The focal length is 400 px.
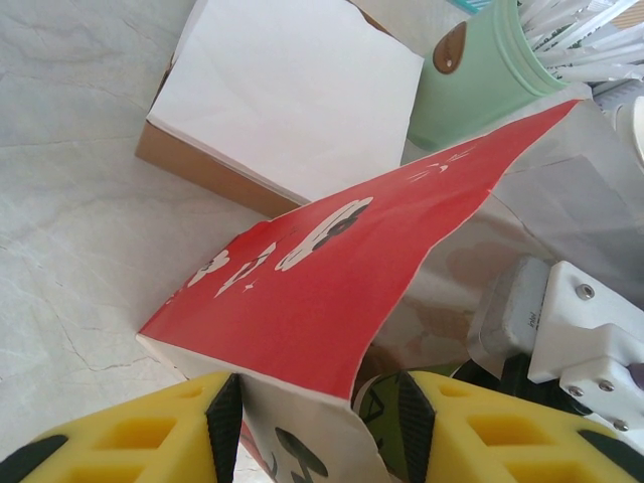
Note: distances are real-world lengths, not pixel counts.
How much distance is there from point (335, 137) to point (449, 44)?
168mm

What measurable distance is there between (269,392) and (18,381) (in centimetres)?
23.3

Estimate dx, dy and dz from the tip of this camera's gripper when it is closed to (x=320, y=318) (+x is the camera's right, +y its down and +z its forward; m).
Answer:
(0.000, -0.017, 0.001)

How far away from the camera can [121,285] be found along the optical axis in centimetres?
27.7

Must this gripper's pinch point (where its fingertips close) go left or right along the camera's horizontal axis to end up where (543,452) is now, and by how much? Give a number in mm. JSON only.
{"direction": "right", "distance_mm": 32}

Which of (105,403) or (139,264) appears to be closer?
(105,403)

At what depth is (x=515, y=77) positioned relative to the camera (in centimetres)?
34.3

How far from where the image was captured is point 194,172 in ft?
0.976

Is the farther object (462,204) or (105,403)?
(105,403)

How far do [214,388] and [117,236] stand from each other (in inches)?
9.41

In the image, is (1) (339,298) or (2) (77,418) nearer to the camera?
(1) (339,298)

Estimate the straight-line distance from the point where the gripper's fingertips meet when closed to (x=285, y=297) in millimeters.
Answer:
35

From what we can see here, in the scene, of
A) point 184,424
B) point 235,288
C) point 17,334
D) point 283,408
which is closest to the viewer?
point 184,424

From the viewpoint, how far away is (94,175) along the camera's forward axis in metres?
0.281

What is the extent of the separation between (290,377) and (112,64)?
31.3 centimetres

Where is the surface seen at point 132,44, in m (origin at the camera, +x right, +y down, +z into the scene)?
(-0.146, -0.158, 0.311)

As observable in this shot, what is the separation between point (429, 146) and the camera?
1.508 ft

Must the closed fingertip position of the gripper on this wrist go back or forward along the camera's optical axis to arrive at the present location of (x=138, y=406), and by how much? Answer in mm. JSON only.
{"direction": "back", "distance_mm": 21}

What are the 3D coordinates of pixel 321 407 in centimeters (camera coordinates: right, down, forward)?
(0.1, 3.1, 7.4)

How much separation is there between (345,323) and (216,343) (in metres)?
0.060

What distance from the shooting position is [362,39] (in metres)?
0.357

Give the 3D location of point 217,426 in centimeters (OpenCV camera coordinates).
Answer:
(-1.9, 3.5, 7.5)

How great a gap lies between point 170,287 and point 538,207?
0.245 m

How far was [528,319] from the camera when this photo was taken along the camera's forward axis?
12.7 cm

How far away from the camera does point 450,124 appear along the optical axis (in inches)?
16.49

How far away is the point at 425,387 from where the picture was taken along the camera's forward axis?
3.07 inches

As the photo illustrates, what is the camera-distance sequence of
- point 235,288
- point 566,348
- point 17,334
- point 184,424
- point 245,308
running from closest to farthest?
point 184,424
point 566,348
point 245,308
point 235,288
point 17,334
